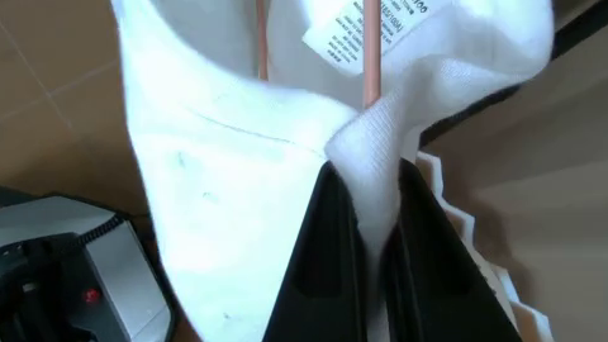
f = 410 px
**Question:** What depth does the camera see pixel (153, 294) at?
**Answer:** 0.828 m

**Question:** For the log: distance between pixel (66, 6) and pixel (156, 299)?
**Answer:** 0.847 m

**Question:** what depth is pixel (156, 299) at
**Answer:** 0.827 m

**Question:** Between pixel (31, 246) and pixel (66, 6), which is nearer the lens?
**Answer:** pixel (31, 246)

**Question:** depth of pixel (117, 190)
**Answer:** 1.083 m

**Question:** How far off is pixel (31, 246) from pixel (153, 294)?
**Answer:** 0.256 m

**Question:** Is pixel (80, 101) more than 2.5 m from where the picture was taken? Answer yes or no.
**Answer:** no

